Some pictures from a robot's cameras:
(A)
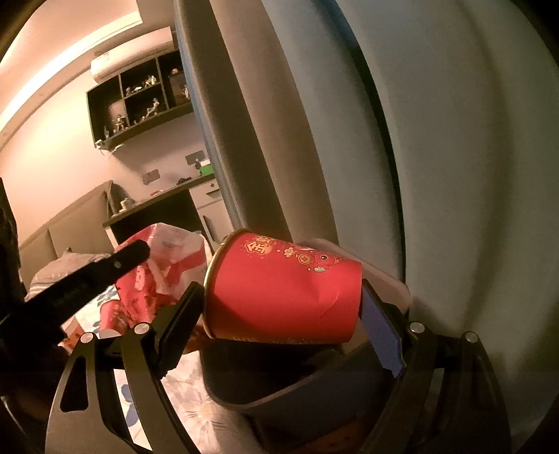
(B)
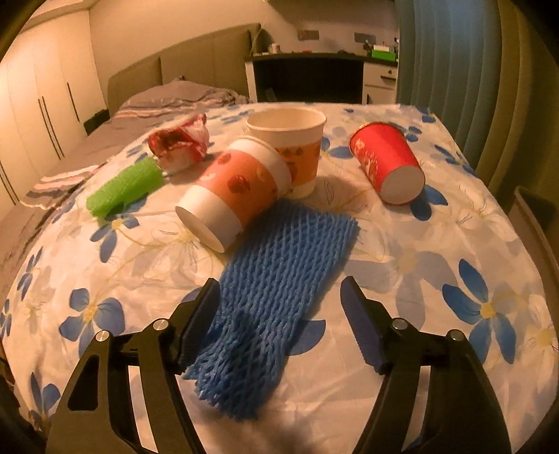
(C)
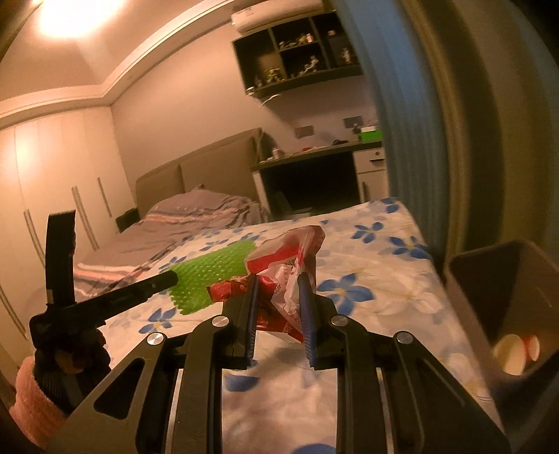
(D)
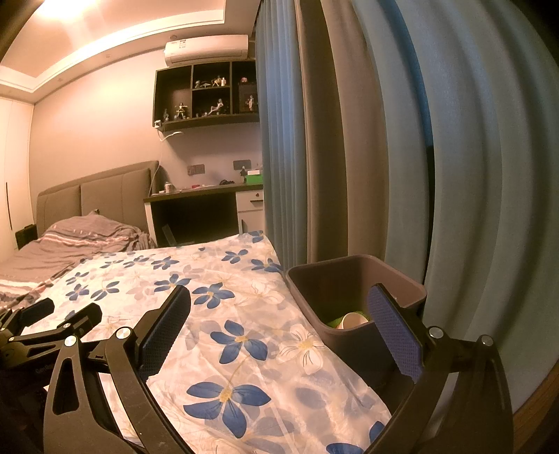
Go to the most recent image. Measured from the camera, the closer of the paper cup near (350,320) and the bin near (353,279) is the paper cup.
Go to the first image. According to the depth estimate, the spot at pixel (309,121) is 25.4 centimetres from the camera.
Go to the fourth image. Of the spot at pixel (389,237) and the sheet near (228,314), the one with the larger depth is the spot at pixel (389,237).
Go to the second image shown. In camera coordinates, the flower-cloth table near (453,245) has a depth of 15.6 centimetres.
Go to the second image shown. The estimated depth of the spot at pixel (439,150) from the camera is 29.5 centimetres.
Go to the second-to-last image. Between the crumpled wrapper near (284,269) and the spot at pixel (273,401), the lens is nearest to the crumpled wrapper near (284,269).
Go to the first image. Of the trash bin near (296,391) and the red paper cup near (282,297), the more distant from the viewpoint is the trash bin.
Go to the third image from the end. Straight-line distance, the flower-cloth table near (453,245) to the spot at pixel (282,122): 20.6 centimetres.
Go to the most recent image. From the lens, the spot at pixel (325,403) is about 18.9 centimetres away.
